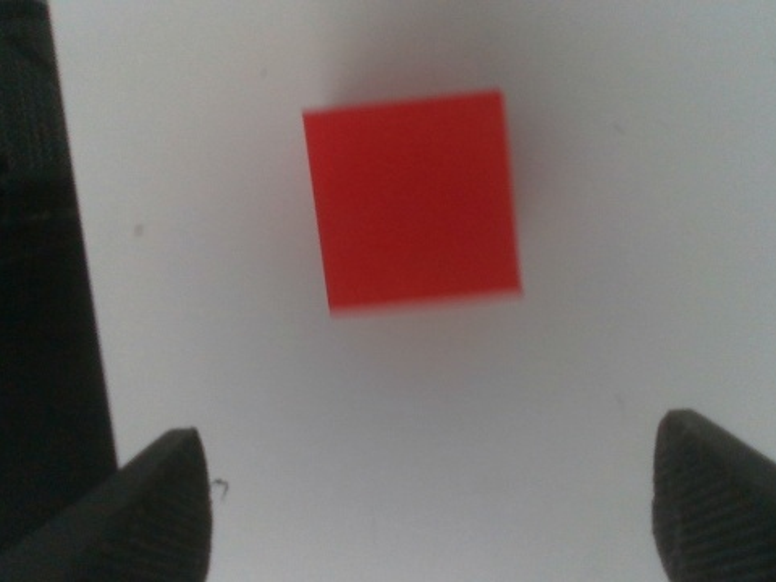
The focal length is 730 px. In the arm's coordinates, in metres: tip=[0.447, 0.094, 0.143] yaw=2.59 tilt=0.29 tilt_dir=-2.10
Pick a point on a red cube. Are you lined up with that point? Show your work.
Red cube: at (406, 156)
Where the gripper would land: (434, 350)
Gap right in the image ≈ -0.005 m
Gap up in the image ≈ 0.056 m
Image right, in the arm's axes = (cos(yaw), sin(yaw)) = (cos(2.59), sin(2.59)) = (-0.852, 0.524)
Image up, in the arm's axes = (-sin(yaw), cos(yaw)) = (-0.524, -0.852)
Move = gap right × image right + gap up × image up = -0.005 × (-0.852, 0.524) + 0.056 × (-0.524, -0.852) = (-0.025, -0.050) m
Goal = tip + move = (0.447, 0.094) + (-0.025, -0.050) = (0.422, 0.044) m
Distance to move = √((-0.025)² + (-0.050)²) = 0.056 m
Lined up (within 0.02 m)? 0.056 ≥ 0.02, so no
